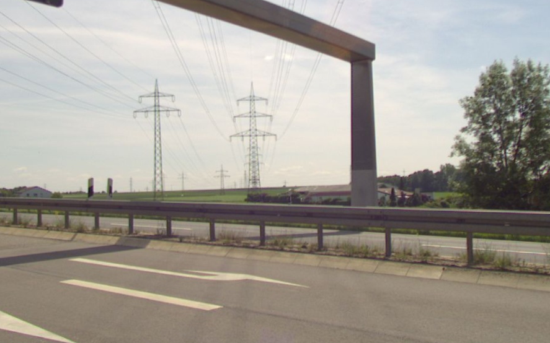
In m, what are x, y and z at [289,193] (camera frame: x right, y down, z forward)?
(0.52, 0.78, 22.64)

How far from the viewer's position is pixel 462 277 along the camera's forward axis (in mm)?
8447

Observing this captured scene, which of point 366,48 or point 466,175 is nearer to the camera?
point 366,48

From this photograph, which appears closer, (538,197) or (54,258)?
(54,258)

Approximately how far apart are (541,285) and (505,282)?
431mm

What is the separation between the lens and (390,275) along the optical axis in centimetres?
895

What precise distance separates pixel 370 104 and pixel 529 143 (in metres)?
18.3

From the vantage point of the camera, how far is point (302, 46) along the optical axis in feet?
67.5

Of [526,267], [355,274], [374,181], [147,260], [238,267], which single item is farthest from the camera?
[374,181]

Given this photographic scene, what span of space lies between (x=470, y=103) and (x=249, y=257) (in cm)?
3161

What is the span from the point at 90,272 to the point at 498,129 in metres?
35.3

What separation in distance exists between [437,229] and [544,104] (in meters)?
32.1

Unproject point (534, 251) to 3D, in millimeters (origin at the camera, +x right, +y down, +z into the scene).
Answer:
(5686, 1712, 14021)

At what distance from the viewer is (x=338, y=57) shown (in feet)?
72.2

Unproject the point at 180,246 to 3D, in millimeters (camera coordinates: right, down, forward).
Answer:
(-1853, 1418, 11953)

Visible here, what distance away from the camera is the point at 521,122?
39175 millimetres

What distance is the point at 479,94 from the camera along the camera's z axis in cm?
3829

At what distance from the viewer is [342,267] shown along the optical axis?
31.4 feet

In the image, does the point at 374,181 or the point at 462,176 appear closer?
the point at 374,181

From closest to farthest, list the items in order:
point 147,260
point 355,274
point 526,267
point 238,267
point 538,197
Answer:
point 526,267 < point 355,274 < point 238,267 < point 147,260 < point 538,197

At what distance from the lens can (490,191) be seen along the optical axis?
135ft

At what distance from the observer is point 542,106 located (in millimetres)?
37787

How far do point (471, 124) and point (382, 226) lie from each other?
3040 centimetres
